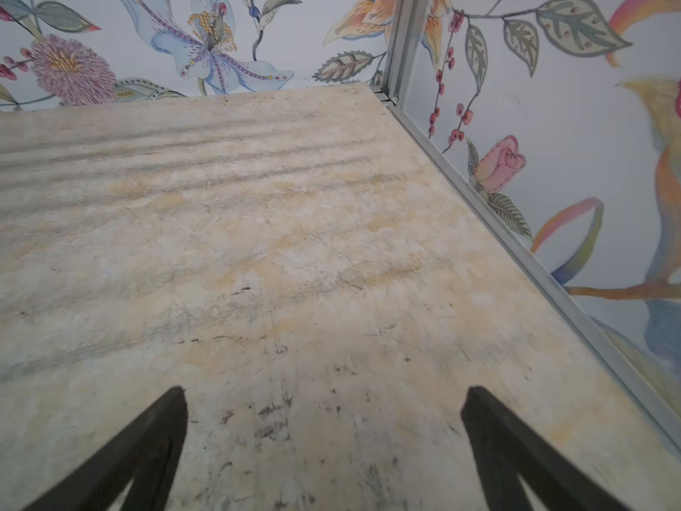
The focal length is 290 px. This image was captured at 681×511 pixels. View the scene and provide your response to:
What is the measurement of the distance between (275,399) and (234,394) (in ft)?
0.084

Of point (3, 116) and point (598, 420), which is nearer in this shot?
point (598, 420)

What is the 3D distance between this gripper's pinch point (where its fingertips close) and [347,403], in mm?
94

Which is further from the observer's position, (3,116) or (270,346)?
(3,116)

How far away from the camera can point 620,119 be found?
23.9cm

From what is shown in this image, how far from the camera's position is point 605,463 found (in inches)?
6.92

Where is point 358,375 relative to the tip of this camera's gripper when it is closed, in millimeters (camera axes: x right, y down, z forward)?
(16, 26, 96)

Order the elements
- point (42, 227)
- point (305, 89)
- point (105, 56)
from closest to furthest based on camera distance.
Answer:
point (42, 227)
point (105, 56)
point (305, 89)

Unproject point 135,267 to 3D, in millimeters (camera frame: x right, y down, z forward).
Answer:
(-169, 9, 227)

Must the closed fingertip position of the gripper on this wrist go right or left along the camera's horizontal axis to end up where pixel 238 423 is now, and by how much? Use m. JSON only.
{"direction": "left", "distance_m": 0.057}

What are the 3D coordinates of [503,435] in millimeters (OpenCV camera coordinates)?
(46, 47, 85)

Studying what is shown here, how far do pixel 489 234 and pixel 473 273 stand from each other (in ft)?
0.174

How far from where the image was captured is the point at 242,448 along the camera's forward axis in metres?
0.162

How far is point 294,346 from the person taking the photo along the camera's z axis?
201 mm

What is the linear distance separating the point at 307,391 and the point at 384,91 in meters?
0.493

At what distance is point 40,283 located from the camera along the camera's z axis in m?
0.212

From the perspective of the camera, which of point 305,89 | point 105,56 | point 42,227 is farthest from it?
point 305,89

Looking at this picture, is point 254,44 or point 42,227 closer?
point 42,227

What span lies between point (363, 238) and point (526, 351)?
0.481 feet

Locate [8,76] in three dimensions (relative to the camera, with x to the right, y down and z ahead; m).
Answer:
(-0.422, -0.211, 0.331)

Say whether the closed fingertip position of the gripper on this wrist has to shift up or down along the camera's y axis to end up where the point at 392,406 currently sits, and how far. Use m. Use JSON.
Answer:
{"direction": "down", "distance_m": 0.040}

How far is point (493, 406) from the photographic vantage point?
9.1 cm

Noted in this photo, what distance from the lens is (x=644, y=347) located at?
0.826ft

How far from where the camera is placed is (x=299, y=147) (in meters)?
0.353

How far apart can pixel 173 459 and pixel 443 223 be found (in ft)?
0.882

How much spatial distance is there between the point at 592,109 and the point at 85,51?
1.860ft

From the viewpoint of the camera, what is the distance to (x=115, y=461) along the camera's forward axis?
6.3 cm
